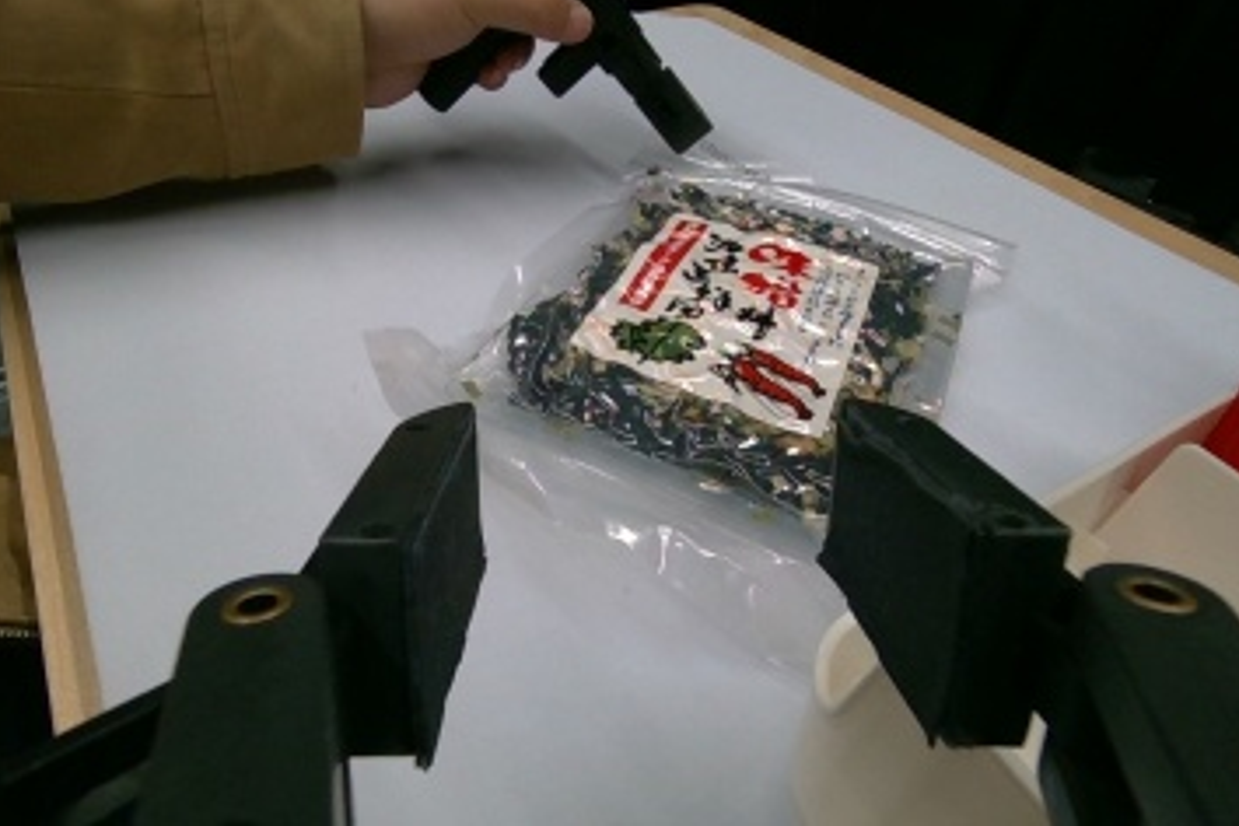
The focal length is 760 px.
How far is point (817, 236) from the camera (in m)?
0.359
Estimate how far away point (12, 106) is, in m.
0.311
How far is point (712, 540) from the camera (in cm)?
24.9
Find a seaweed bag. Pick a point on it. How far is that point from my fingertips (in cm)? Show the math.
Where the fingertips would meet: at (654, 451), depth ≈ 11.2 cm
Seaweed bag: at (761, 295), depth ≈ 32.2 cm
Forward = object depth - fingertip depth = 32.2 - 11.2 = 21.0 cm
Right of the fingertips ≈ 6.2 cm
Down from the fingertips ≈ -5.3 cm
Straight-line distance = √(forward² + right² + down²) = √(21.0² + 6.2² + (-5.3)²) = 22.5 cm
